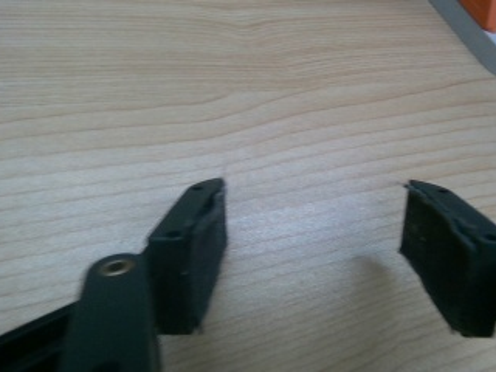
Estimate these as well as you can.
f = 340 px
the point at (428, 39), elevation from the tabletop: 0 inches
